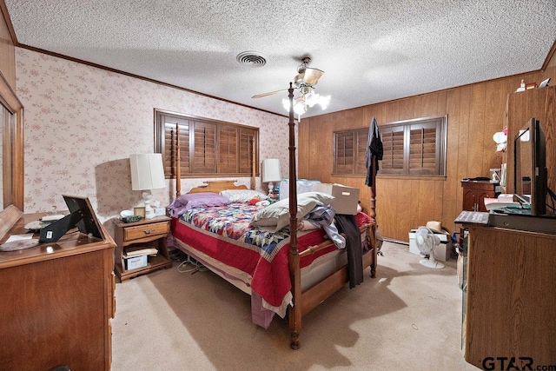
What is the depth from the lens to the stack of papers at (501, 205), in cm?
171.2
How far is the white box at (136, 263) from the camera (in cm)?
284.6
